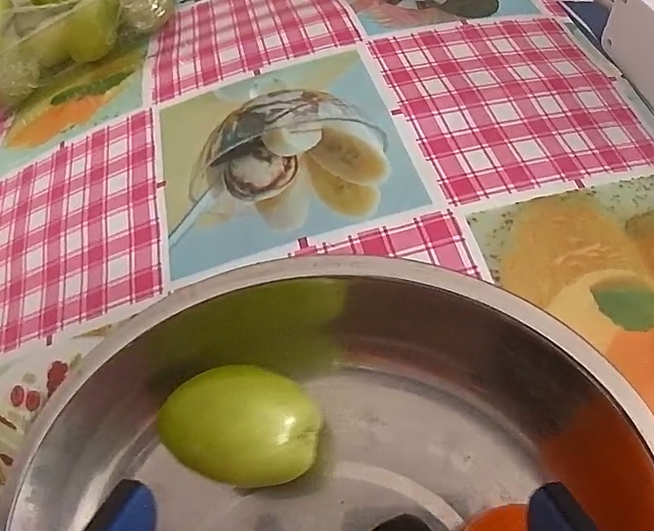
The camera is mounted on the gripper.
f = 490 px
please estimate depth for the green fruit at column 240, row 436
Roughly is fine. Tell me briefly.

5 inches.

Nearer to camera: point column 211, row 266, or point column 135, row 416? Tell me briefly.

Point column 135, row 416, it seems.

